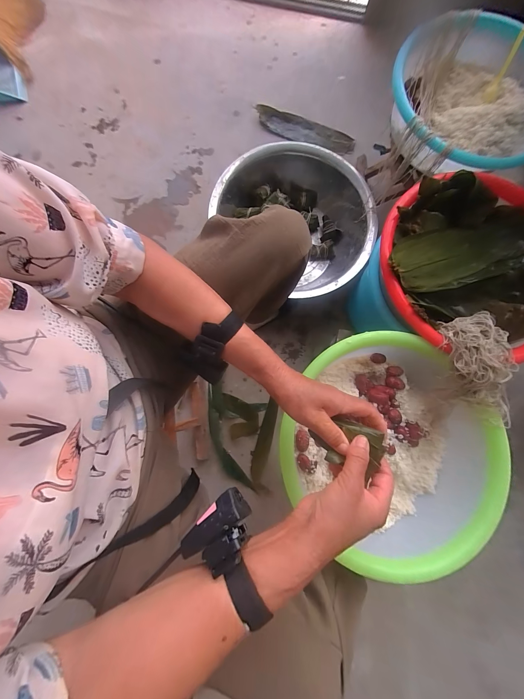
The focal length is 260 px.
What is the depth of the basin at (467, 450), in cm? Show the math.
Edges: (394, 332), (394, 584)
Actual size ~ 46.2 cm
Apparent size = 584 - 332 = 252 px
Depth = focal length * actual size / apparent size = 260 * 46.2 / 252 = 47.7 cm
